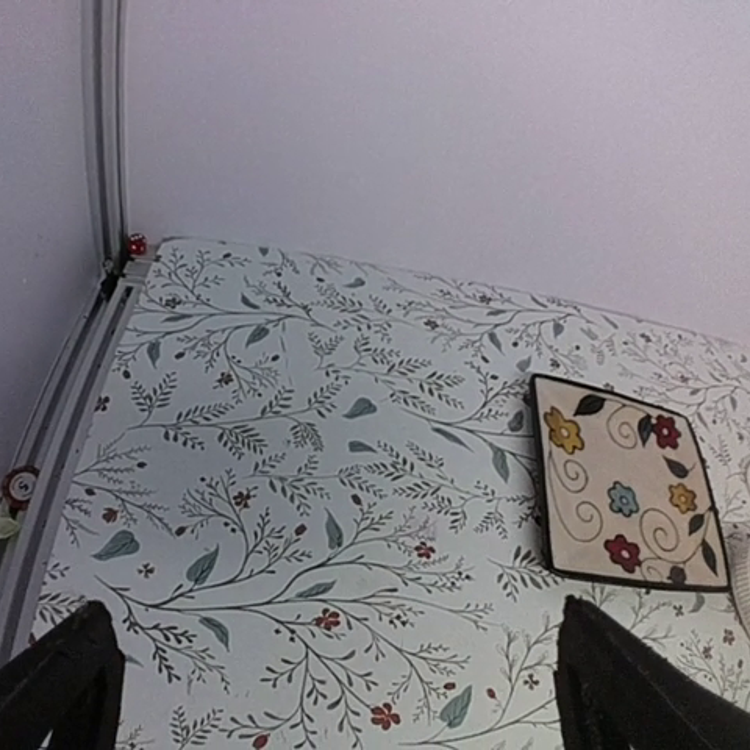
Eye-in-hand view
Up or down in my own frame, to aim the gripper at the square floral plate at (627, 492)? You'd move down.
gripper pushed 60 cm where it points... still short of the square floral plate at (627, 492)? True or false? false
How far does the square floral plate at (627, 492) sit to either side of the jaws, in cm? I'd say 26.6 cm to the right.
